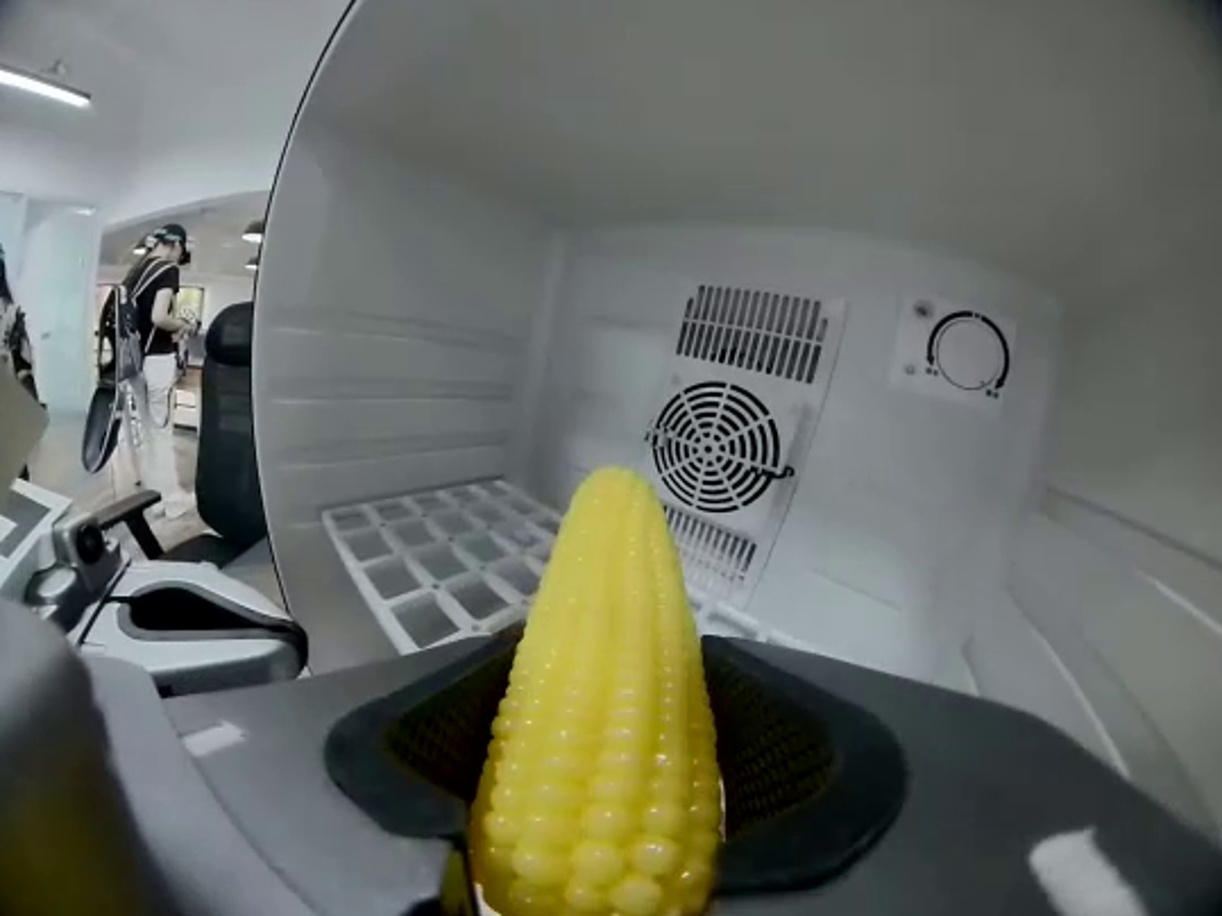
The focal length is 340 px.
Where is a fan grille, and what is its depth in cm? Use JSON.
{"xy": [715, 445], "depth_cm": 22.5}
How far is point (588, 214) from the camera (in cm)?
22.1
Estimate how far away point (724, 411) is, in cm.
21.9
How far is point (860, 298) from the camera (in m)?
0.165
